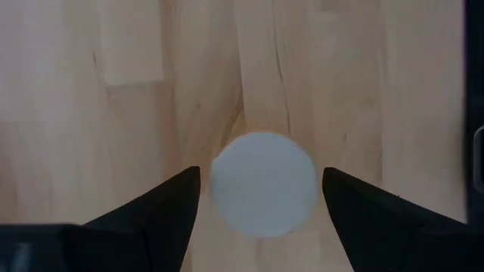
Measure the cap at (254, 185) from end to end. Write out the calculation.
Physical size ≈ 4.5 cm
Opposite edges: (212, 185), (318, 185)
Size in the image = 318 - 212 = 106 px
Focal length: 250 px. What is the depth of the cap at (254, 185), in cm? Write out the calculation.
Distance from the camera = focal length × physical size / size in the image = 250 × 4.5 / 106 = 10.6 cm
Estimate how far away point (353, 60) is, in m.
0.165
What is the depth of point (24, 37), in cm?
16.4
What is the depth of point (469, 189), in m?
0.169
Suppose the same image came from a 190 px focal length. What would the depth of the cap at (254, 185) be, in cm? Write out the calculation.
Distance from the camera = focal length × physical size / size in the image = 190 × 4.5 / 106 = 8.1 cm
